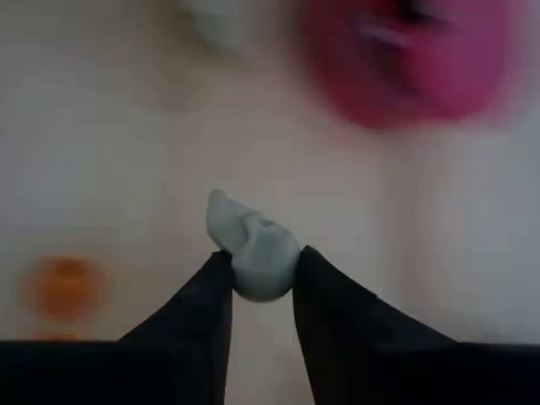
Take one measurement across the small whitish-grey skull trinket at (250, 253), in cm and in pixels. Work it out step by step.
True size ≈ 2.9 cm
Edge pixels: (207, 227), (293, 280)
Size in pixels = √((293 − 207)² + (280 − 227)²) = 101 px
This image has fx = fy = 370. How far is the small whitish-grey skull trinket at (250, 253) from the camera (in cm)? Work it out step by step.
Depth = focal length × true size / size in pixels = 370 × 2.9 / 101 = 10.6 cm
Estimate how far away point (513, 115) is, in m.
0.245
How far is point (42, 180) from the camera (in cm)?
13.9
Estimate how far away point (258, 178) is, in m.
0.172
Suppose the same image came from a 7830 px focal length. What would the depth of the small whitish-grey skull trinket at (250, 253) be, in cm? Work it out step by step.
Depth = focal length × true size / size in pixels = 7830 × 2.9 / 101 = 224.8 cm
